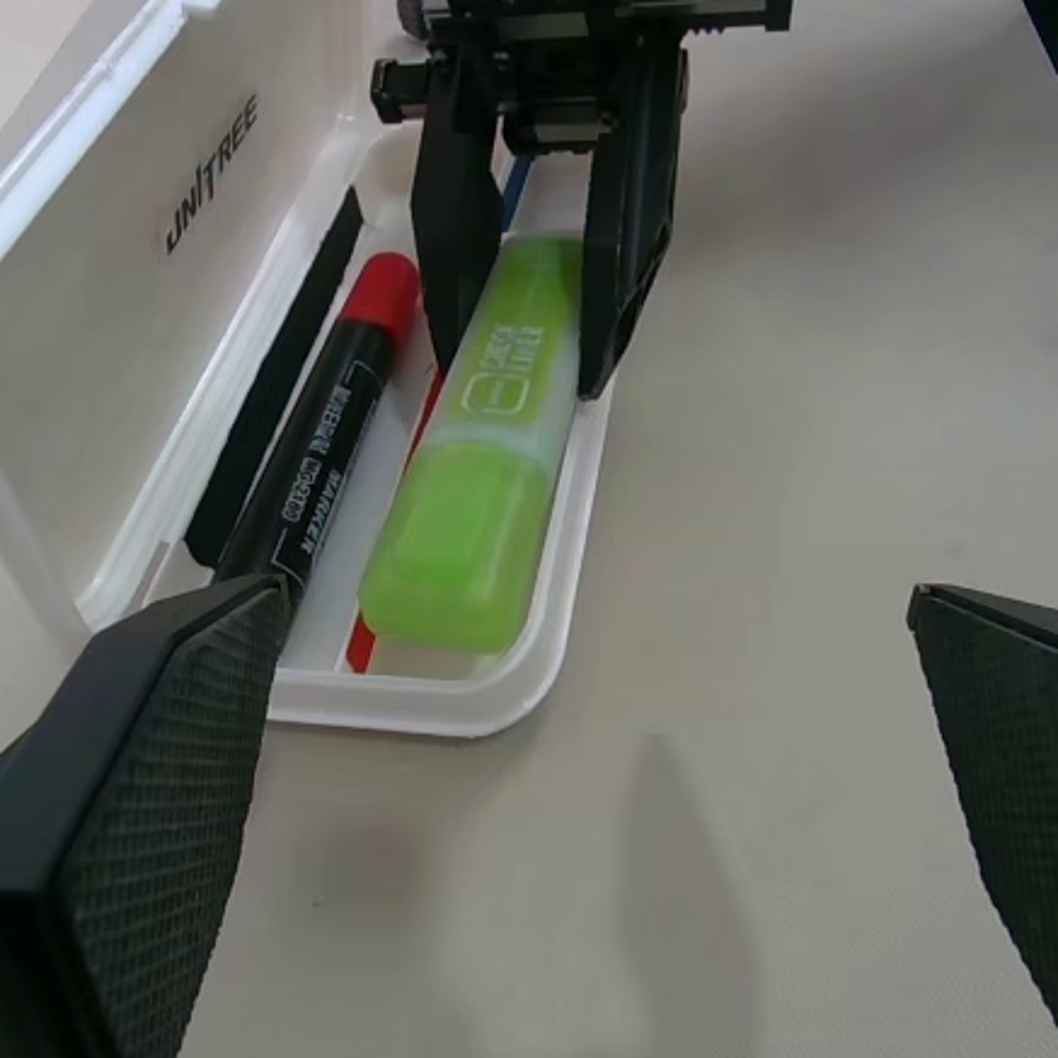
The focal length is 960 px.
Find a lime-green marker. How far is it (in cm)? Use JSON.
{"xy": [453, 562], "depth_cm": 15.9}
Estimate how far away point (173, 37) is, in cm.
16.4
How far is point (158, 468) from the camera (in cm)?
20.8
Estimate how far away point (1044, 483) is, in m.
0.188
